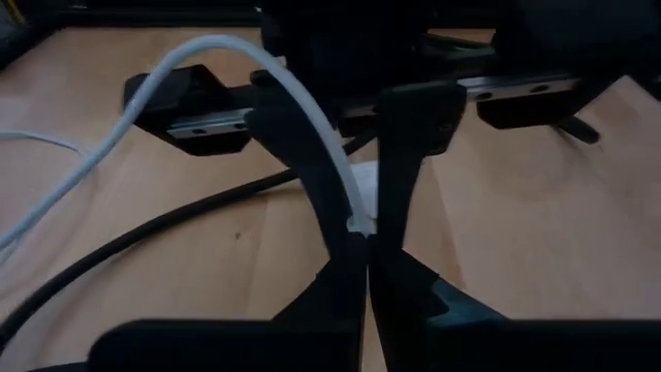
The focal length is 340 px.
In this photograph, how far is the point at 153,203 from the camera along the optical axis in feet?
0.816

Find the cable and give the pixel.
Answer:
(213, 41)

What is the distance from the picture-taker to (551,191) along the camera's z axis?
25.7 centimetres

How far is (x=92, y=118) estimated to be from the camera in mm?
324

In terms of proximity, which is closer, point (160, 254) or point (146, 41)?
point (160, 254)

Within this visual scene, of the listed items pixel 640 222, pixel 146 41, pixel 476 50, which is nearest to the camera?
pixel 476 50

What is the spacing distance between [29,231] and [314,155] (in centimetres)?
23.6

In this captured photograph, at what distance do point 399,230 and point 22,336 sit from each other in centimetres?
21.5

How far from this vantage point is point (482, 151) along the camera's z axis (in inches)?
11.38

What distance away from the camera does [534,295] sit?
0.199 metres

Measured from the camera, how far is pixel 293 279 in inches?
8.12

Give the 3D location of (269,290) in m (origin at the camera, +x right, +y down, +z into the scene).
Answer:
(-0.039, 0.061, 0.201)

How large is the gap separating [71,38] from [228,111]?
47.8cm

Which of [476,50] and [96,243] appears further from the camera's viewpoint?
[96,243]

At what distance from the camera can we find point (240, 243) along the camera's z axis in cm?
22.4

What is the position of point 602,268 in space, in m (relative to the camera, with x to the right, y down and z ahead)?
(0.172, 0.050, 0.211)

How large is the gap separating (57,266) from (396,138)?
23.1 centimetres

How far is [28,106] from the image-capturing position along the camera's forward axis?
1.105 ft
